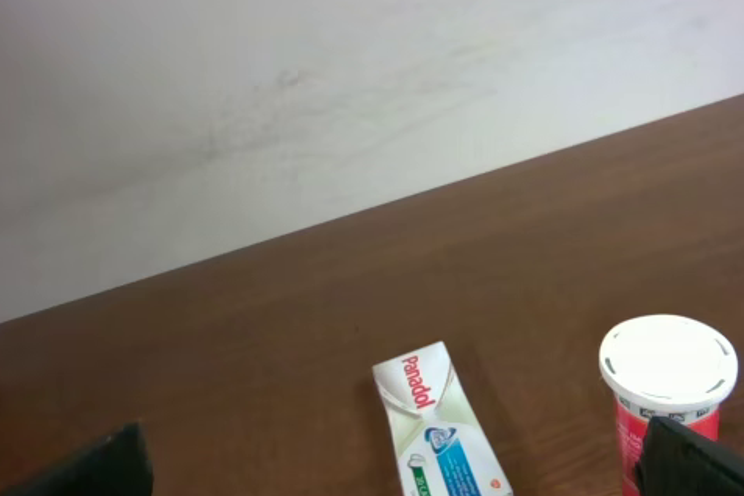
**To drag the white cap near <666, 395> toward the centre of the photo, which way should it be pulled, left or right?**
left

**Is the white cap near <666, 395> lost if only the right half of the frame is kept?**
no

